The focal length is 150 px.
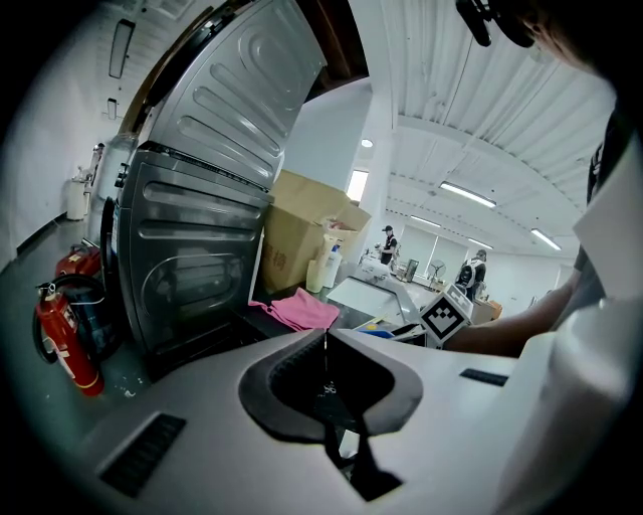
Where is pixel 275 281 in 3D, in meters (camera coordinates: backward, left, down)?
(-0.742, 0.230, 0.131)

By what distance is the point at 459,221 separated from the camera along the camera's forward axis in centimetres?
357.6

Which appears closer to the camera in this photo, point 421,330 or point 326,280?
point 421,330

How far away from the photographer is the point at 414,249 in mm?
4386

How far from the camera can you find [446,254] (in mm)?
3986

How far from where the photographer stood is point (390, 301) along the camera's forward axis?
26.24 inches

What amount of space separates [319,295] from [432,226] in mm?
5158

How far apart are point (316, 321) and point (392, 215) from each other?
16.457ft

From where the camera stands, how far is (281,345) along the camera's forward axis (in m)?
0.077

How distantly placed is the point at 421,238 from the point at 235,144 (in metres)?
5.222

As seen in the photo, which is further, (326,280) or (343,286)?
(343,286)

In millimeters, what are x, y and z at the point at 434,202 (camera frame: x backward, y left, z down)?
(-3414, -3050, -1420)

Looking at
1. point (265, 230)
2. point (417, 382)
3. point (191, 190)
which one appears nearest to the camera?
point (417, 382)

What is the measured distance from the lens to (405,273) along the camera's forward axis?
179.53 inches

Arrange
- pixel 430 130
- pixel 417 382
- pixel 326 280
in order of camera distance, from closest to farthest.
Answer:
pixel 417 382
pixel 326 280
pixel 430 130

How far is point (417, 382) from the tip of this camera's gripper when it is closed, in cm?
7.6

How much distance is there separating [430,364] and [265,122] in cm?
68.4

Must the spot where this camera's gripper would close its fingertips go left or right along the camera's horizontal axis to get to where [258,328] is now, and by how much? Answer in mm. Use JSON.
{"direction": "left", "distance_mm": 130}

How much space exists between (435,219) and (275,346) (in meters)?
5.284

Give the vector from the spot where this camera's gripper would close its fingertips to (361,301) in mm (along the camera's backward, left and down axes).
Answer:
(-468, -150, 129)

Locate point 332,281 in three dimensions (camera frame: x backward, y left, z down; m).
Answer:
(-0.601, -0.043, 0.104)

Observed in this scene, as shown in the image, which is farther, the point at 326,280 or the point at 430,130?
the point at 430,130

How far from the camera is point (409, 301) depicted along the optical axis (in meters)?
0.705

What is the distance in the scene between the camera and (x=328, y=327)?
32.8 centimetres

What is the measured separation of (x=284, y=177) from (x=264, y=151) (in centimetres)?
29.5

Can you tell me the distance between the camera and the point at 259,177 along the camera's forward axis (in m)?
0.515

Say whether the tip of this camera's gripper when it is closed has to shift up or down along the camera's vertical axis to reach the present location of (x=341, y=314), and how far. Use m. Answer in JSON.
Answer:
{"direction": "down", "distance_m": 0.117}
